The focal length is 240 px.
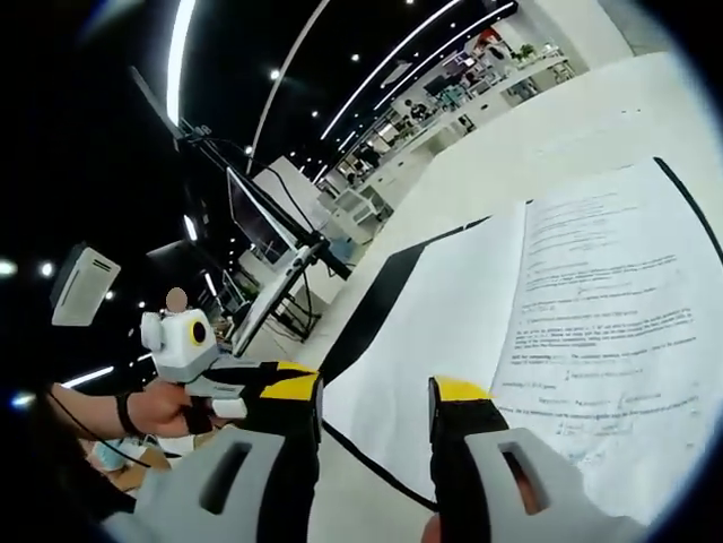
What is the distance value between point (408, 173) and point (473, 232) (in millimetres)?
2374

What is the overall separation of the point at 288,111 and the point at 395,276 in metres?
4.495

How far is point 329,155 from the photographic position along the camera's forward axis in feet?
16.295

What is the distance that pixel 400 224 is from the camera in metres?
0.593

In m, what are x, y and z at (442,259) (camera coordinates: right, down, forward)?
(0.095, -0.024, 0.309)

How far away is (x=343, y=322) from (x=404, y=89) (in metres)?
6.134

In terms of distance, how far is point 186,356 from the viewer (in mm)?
169

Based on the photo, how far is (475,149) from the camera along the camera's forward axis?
0.572m

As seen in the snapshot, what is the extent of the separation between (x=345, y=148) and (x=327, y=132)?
59.5cm

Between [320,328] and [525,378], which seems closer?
[525,378]

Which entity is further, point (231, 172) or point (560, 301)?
point (231, 172)

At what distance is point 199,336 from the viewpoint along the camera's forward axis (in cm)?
19.4

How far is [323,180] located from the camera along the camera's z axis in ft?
16.796

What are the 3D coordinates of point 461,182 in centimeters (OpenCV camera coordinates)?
(20.0, -20.9, 47.2)

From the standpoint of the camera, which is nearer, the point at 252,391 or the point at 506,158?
the point at 252,391

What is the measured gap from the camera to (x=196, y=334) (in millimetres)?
190

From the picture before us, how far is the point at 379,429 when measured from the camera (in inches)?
6.95

